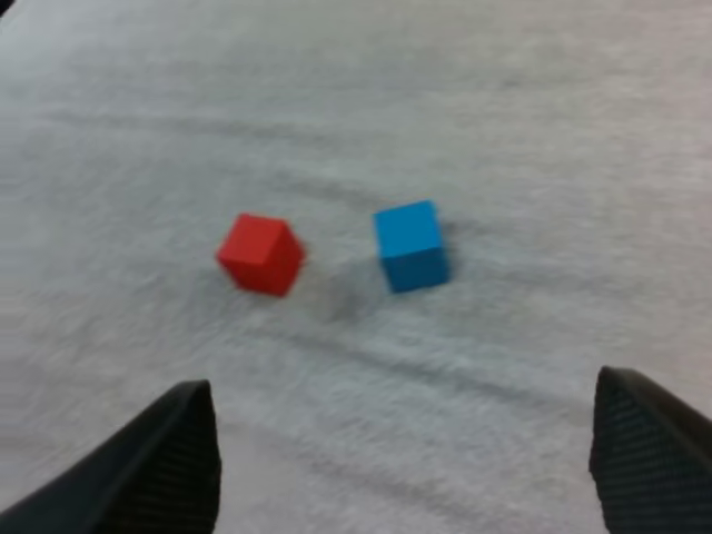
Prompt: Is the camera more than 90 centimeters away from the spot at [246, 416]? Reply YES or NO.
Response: NO

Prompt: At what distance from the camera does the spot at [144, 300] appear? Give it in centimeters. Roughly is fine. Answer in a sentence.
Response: Looking through the camera, the spot at [144, 300] is about 49 centimeters away.

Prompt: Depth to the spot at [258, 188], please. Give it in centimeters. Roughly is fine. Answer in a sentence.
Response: The camera sees the spot at [258, 188] at a depth of 53 centimeters.

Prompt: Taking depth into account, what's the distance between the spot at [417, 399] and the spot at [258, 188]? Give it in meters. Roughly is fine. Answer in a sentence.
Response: Going straight from the spot at [417, 399] to the spot at [258, 188] covers 0.22 meters.

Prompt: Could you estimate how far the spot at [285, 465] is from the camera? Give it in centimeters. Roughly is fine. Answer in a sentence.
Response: The range from the camera to the spot at [285, 465] is 40 centimeters.

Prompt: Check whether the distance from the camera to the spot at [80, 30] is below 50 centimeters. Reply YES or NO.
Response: NO

